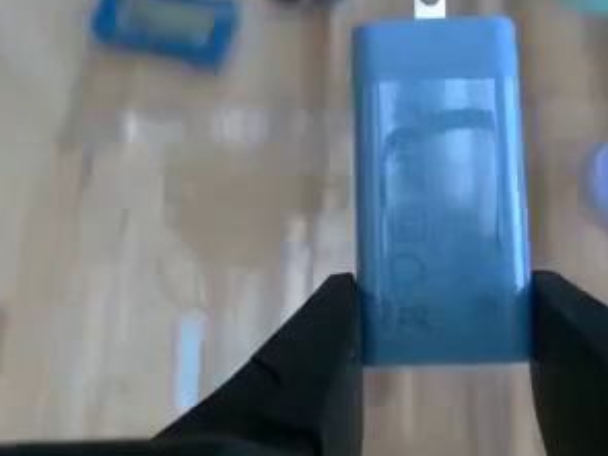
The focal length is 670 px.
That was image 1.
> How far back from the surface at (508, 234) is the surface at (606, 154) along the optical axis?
198 millimetres
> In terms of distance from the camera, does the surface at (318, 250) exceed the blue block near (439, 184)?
Yes
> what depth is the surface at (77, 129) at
320 millimetres
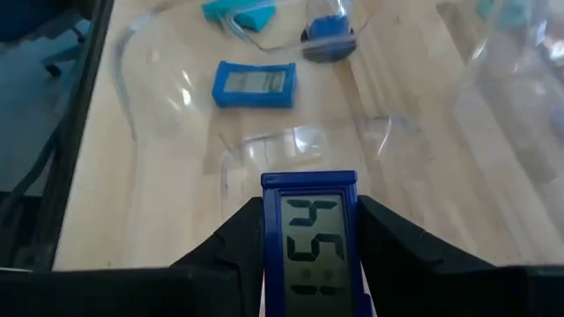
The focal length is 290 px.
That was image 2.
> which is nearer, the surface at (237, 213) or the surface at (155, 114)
The surface at (237, 213)
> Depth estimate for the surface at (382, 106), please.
215 millimetres
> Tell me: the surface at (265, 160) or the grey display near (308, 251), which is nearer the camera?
The grey display near (308, 251)
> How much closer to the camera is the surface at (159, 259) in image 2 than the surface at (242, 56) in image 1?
148 millimetres
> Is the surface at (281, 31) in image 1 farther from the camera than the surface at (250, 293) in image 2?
Yes
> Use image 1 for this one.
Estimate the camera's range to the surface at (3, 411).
284 millimetres
